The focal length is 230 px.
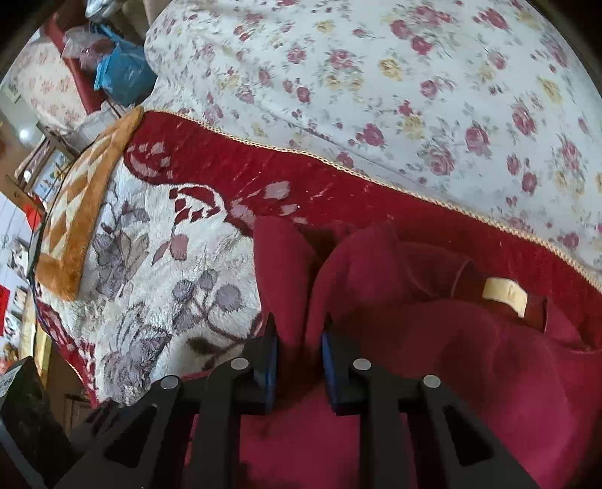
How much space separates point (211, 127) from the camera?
32.7 cm

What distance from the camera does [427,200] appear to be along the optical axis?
21.4cm

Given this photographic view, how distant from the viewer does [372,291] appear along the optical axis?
137mm

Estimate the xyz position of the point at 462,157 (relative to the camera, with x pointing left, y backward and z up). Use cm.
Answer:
(-15.7, -16.2, 9.7)

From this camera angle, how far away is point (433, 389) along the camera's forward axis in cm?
5.7

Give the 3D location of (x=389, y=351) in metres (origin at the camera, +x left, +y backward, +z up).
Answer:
(-0.051, -0.114, -0.052)

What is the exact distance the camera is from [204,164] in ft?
1.035

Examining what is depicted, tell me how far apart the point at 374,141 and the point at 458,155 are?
3.57 inches

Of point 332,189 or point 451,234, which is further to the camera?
point 332,189

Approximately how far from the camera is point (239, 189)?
0.925ft

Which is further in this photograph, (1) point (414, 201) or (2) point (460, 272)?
(1) point (414, 201)

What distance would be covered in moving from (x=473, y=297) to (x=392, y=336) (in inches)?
3.30

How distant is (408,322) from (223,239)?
0.177 meters

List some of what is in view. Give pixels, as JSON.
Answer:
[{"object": "garment", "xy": [433, 339]}, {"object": "cream neck label", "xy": [504, 292]}, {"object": "orange patterned cloth", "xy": [79, 211]}]

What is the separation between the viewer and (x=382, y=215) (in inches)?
8.43

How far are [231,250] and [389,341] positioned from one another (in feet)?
0.533

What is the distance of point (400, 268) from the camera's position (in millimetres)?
148
